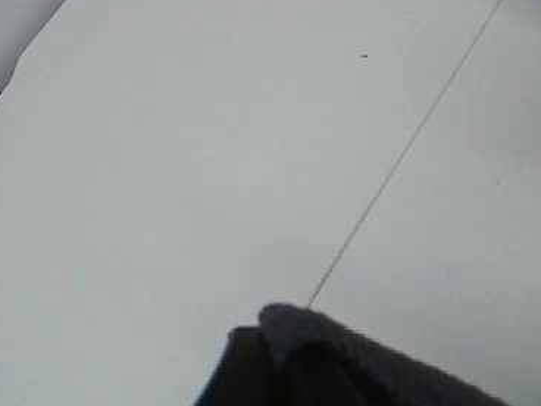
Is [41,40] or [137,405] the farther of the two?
[41,40]

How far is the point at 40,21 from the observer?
3.337 ft

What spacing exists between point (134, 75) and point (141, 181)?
0.534 ft

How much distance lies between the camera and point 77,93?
880 mm

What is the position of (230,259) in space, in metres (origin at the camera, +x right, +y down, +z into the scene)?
(-0.036, 0.050, 0.646)

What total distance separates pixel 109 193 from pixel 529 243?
428mm

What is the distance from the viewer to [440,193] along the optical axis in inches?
23.05

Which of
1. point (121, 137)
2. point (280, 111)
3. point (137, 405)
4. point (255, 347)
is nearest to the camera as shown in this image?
point (255, 347)

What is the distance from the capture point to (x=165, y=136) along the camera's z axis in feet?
2.526

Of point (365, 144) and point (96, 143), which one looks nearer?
point (365, 144)

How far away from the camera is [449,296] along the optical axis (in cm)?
53.8

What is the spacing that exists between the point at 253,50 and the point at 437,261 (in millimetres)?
336

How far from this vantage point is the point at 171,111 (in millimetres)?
786

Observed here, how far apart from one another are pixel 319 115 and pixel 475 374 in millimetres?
288

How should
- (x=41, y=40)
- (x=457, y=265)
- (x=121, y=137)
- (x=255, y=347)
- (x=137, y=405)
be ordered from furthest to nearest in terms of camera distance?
(x=41, y=40), (x=121, y=137), (x=137, y=405), (x=457, y=265), (x=255, y=347)

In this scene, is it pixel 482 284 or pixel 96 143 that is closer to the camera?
pixel 482 284

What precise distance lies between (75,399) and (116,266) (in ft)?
0.418

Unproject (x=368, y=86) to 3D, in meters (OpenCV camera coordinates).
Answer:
(0.092, -0.110, 0.678)

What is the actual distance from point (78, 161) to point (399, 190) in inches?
15.16

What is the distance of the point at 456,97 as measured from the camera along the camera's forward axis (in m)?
0.626

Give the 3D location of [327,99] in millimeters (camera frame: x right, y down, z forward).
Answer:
(54, -99, 693)

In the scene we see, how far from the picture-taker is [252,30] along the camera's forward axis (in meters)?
0.795

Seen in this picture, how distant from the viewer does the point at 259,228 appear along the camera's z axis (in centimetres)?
64.8
